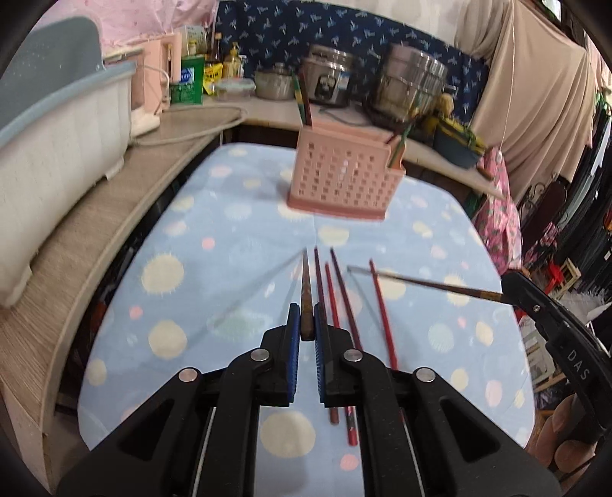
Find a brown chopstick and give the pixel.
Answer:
[306, 283]

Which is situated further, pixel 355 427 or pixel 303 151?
pixel 303 151

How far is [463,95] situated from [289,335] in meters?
1.374

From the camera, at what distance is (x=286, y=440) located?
0.173m

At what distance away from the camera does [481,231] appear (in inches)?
34.15

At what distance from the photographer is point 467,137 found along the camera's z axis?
25.46 inches

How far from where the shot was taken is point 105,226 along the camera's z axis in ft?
0.715

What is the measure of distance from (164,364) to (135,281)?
0.395ft

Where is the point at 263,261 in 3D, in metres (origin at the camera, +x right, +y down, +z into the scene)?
(-0.059, 0.018, 0.315)

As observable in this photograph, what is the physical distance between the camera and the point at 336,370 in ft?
0.230

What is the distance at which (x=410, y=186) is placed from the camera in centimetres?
56.4

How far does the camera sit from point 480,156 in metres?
0.705

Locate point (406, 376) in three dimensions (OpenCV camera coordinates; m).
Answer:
(0.033, 0.042, 0.064)

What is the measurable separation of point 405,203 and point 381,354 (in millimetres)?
359

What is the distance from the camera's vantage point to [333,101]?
821mm

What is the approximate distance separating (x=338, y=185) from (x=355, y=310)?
0.199 metres

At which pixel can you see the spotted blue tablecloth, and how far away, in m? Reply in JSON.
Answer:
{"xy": [214, 290], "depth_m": 0.270}

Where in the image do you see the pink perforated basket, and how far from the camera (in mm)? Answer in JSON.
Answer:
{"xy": [344, 183], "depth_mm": 366}

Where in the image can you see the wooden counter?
(96, 244)

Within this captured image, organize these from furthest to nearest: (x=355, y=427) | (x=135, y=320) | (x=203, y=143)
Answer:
(x=203, y=143) → (x=135, y=320) → (x=355, y=427)

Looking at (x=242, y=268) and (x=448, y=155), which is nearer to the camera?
(x=242, y=268)
